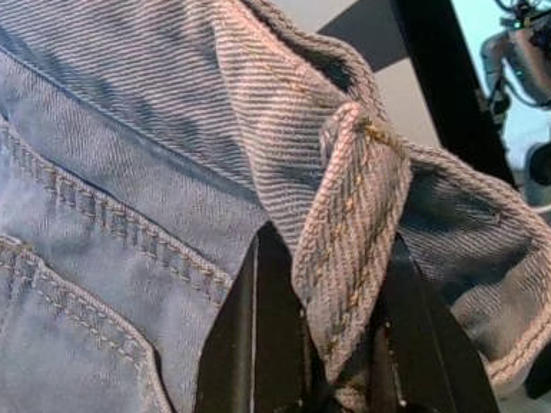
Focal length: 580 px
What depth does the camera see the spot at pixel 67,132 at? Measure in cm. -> 13.1
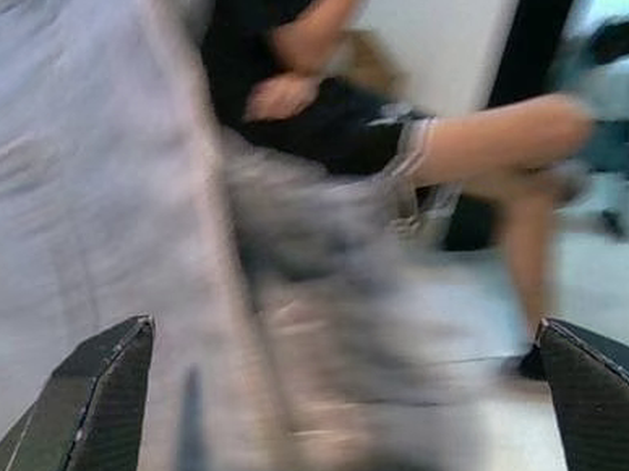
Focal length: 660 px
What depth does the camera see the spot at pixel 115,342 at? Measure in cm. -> 9.3
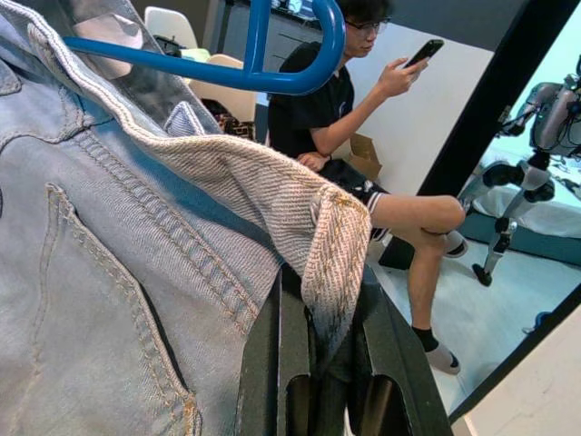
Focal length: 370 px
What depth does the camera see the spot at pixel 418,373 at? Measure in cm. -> 6.8
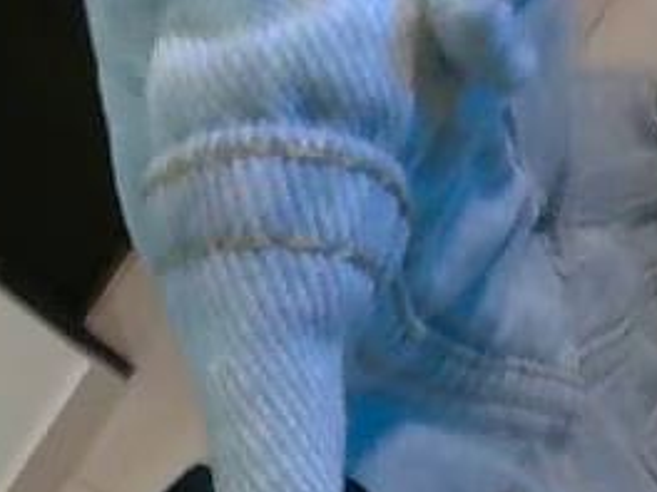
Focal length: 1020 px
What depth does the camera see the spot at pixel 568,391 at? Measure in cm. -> 15.0
